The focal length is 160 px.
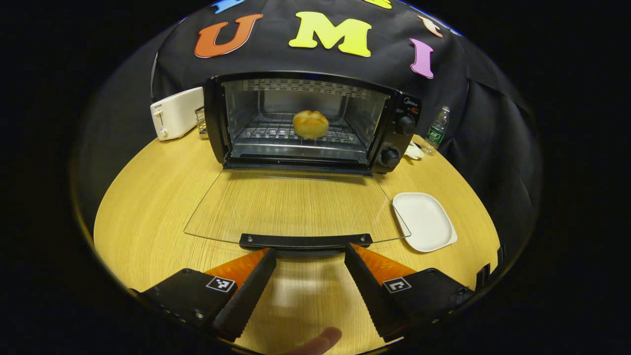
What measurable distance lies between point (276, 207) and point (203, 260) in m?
0.133

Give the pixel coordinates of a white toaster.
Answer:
(176, 113)

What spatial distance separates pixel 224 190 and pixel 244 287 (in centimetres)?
19.4

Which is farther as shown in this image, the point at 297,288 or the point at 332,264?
the point at 332,264

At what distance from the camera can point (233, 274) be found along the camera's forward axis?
0.264ft

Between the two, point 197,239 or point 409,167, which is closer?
point 197,239

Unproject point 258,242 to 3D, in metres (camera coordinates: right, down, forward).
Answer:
(-0.056, 0.073, 0.144)

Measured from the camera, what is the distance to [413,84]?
1.496ft

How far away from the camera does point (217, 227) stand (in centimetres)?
17.2

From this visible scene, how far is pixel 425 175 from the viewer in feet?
1.056

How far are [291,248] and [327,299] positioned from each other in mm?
79

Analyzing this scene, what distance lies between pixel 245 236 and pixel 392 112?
0.264 metres

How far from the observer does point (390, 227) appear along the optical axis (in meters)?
0.202

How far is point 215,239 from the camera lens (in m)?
0.157

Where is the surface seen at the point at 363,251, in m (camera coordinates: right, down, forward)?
(0.045, 0.072, 0.123)

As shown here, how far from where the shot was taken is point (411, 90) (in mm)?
481

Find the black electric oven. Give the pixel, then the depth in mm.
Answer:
[409, 108], 180 mm

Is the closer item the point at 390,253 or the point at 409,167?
the point at 390,253

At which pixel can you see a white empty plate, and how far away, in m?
[424,221], 0.214 m

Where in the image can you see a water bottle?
(437, 131)

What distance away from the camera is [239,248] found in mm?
157
